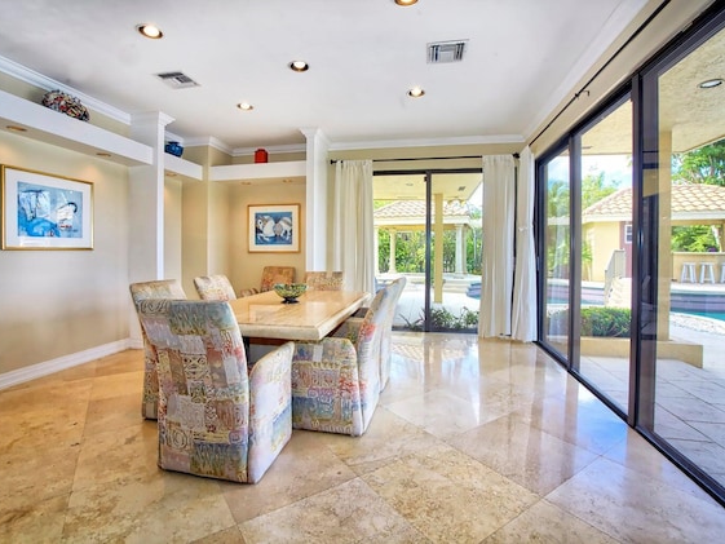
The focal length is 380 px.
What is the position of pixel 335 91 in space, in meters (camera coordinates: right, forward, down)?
(-0.25, 3.51, -1.66)

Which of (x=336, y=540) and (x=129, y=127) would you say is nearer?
(x=336, y=540)

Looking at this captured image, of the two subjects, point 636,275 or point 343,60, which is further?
point 343,60

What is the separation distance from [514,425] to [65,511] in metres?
2.40

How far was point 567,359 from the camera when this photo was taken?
12.0ft

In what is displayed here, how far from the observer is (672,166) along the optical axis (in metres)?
2.16

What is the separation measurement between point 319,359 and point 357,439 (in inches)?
20.3

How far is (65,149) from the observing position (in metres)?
3.50

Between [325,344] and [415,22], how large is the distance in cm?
213

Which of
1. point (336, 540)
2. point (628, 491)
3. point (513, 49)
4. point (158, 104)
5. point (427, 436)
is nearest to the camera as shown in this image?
point (336, 540)

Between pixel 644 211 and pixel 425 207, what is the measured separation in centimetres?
299

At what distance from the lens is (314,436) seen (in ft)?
7.51

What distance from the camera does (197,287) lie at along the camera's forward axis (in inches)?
119

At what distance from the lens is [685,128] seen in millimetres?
2093

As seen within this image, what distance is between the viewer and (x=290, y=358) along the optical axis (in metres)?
2.10

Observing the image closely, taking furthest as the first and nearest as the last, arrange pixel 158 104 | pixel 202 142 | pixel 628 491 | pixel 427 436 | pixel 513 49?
pixel 202 142, pixel 158 104, pixel 513 49, pixel 427 436, pixel 628 491

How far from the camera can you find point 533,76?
3.27m

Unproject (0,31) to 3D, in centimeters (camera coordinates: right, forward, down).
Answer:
(-246, 254, -163)

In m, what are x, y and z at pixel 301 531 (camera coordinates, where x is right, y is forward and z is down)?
(-0.24, 1.51, 1.03)

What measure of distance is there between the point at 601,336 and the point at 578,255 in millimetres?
722

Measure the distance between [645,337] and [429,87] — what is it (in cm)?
256

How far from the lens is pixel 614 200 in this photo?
2.88 m

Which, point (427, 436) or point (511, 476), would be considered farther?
point (427, 436)
